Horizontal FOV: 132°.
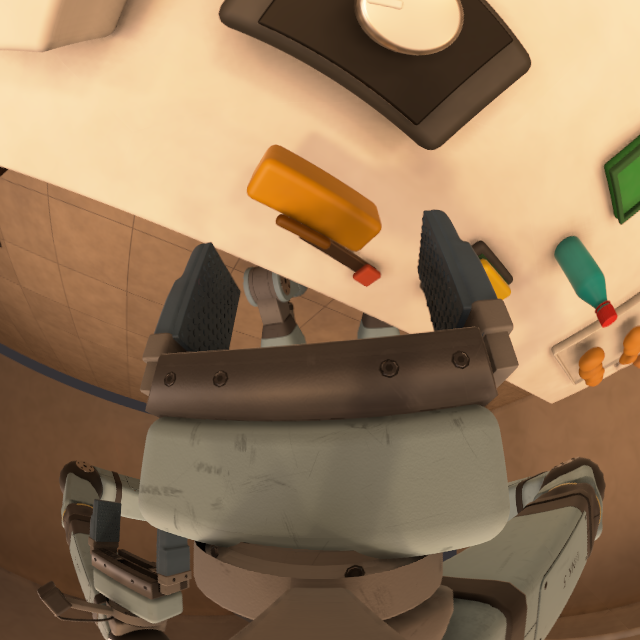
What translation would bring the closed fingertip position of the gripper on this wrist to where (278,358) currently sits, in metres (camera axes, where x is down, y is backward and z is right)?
(0.041, 0.058, -0.010)

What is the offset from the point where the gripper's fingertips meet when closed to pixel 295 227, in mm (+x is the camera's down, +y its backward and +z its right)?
(-26, -36, -15)

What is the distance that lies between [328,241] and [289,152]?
0.06 meters

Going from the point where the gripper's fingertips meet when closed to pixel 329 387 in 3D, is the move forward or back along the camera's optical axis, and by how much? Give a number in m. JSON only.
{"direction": "back", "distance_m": 0.065}

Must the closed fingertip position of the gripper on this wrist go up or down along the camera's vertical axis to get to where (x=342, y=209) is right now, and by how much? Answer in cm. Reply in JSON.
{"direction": "up", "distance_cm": 3.7}

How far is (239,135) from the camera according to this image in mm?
202

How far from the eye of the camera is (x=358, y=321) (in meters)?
1.84

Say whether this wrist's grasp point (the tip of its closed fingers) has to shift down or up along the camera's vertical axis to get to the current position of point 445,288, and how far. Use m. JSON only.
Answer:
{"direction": "down", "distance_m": 0.020}

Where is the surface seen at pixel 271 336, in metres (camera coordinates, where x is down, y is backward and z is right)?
(0.052, -0.861, -0.152)

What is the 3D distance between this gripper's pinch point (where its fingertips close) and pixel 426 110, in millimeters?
122

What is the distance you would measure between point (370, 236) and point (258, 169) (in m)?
0.08

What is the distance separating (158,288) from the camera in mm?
1537

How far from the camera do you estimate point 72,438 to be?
332.1cm

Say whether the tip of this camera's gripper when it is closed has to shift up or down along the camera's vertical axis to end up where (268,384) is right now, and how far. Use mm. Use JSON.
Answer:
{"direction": "down", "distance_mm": 47}

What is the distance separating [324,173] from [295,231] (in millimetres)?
44

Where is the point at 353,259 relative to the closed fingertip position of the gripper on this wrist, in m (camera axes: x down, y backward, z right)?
(-0.040, -0.194, 0.040)

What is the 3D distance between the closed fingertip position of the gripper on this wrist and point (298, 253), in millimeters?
204

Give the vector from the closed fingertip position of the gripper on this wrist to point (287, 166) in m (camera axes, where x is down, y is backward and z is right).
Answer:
(-0.056, -0.013, -0.018)

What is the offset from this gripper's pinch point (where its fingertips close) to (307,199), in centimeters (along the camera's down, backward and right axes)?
(-4.1, -2.7, -0.7)

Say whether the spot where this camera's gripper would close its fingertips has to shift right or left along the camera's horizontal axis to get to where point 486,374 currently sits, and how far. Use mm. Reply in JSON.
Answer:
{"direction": "right", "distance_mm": 40}
